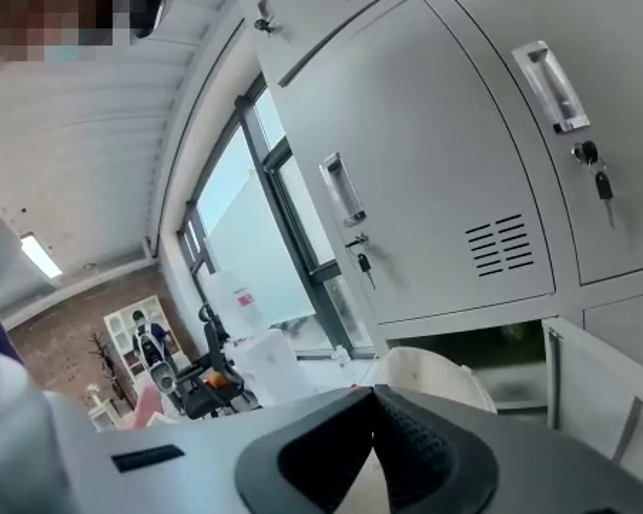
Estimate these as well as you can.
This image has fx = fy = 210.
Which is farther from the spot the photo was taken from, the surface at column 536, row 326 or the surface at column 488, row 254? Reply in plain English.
The surface at column 536, row 326, I'd say.
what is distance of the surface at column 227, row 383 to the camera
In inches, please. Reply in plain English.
I'd say 67.2 in.
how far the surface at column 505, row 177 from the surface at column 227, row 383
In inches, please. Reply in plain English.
Roughly 86.7 in.
